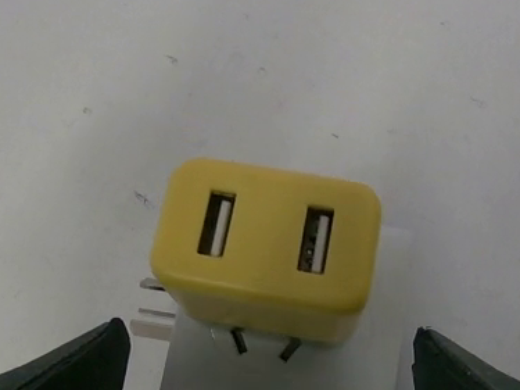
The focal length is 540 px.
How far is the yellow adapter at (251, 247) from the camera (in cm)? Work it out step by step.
Real size ~ 3.8 cm
Edges: (157, 231), (372, 268)
Size in the image = sqrt((372 - 157)**2 + (268 - 231)**2) = 218 px
Depth = focal length * real size / size in the image = 540 * 3.8 / 218 = 9.4 cm
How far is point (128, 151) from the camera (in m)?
0.214
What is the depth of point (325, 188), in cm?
9.8
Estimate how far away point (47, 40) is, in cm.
22.7
